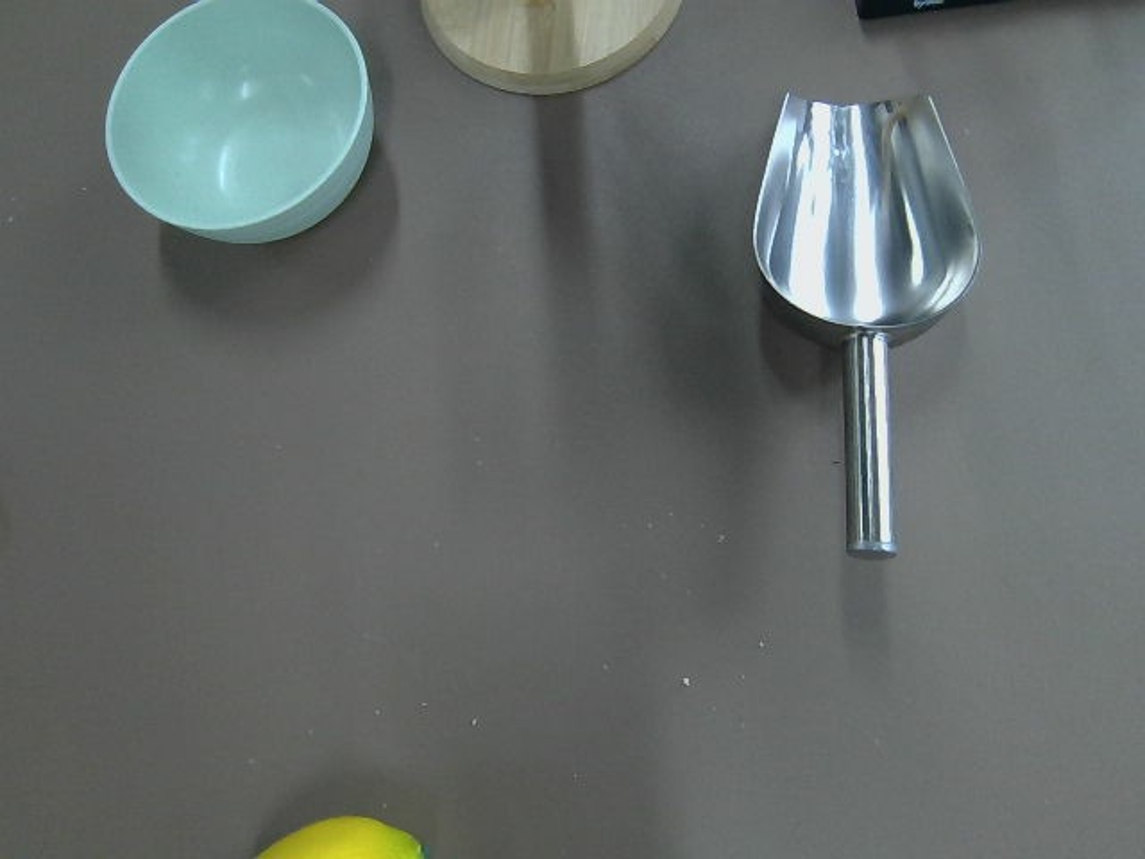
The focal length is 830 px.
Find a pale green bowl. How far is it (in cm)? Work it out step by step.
Location: (240, 108)
Edge pixels: (106, 121), (373, 121)
Size in the image = 373 - 106 = 267 px
True size ≈ 13.5 cm
Distance = focal length × true size / size in the image = 830 × 13.5 / 267 = 42.0 cm
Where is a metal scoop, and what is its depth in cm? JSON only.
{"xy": [868, 251], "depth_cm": 37.9}
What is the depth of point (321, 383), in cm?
42.2
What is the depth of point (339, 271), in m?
0.437
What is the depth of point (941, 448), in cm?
37.8
